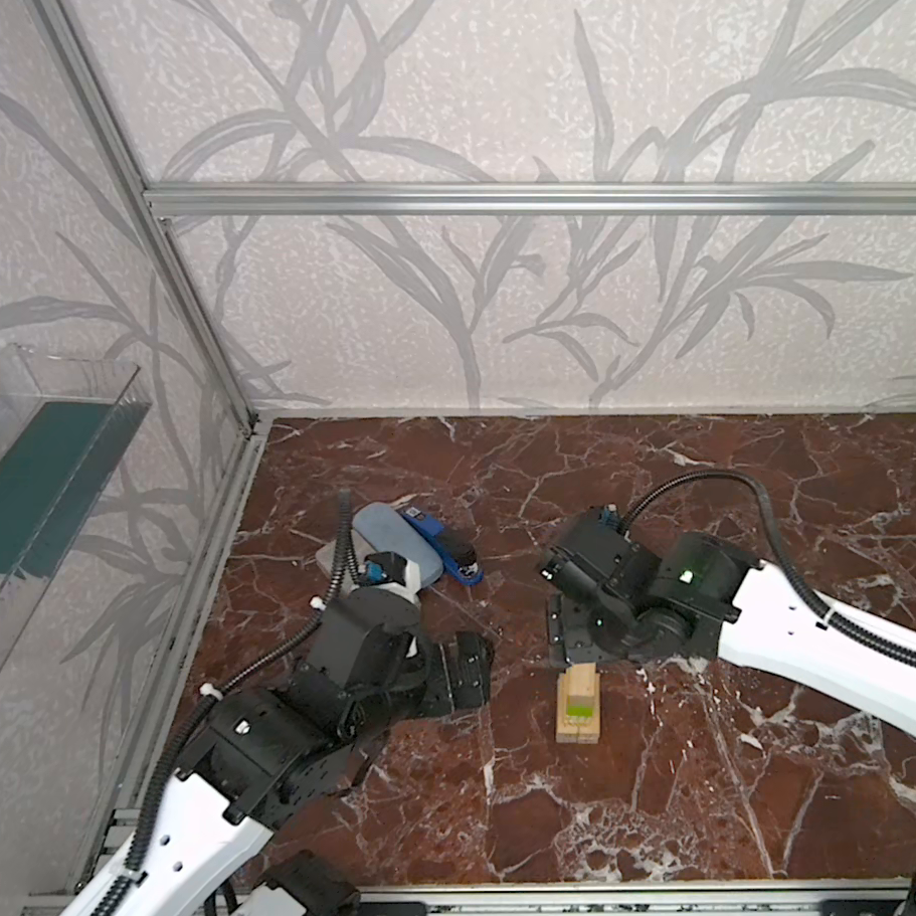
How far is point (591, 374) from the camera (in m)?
1.23
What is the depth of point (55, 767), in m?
0.82
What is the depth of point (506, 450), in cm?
119.9
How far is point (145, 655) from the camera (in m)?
1.00
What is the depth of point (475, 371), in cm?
122.5
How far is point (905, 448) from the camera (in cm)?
119.8
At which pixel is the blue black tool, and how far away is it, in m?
(458, 556), 1.012 m
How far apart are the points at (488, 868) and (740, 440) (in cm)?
73.5
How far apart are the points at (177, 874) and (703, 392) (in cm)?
101.9
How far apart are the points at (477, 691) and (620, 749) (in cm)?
31.0
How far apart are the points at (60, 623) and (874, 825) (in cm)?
95.0
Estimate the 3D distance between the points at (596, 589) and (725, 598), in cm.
11.4
